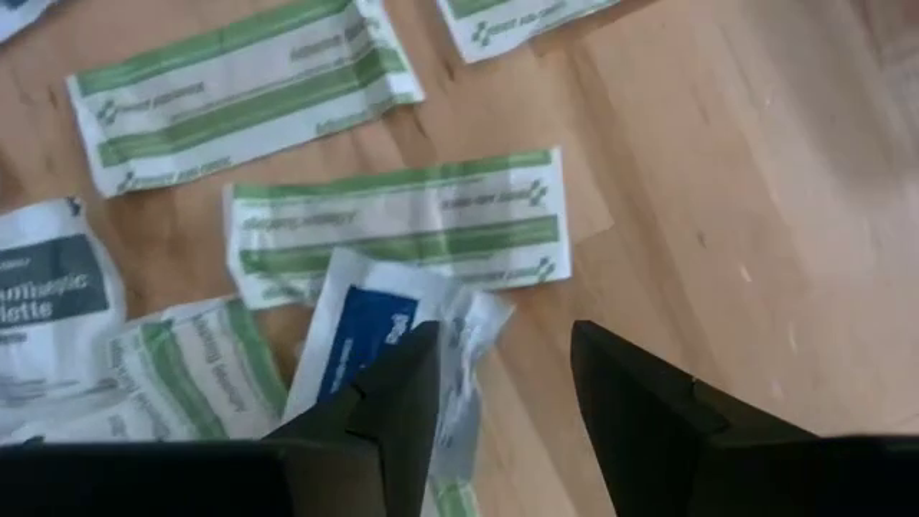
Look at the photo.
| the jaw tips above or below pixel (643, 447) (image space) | Above |
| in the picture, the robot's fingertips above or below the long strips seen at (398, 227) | Below |
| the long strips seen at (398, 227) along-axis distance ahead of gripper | 17 mm |
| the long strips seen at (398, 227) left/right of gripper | Left |
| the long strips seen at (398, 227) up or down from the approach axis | Up |
